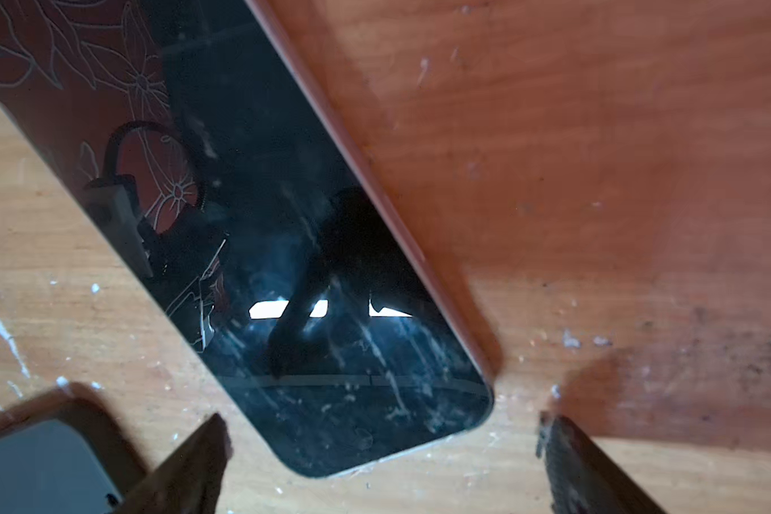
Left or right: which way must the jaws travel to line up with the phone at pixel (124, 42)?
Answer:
Left.
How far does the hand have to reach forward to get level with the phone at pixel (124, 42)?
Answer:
3.3cm.
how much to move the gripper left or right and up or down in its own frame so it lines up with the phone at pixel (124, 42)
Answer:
Left 5.8cm; up 8.2cm.
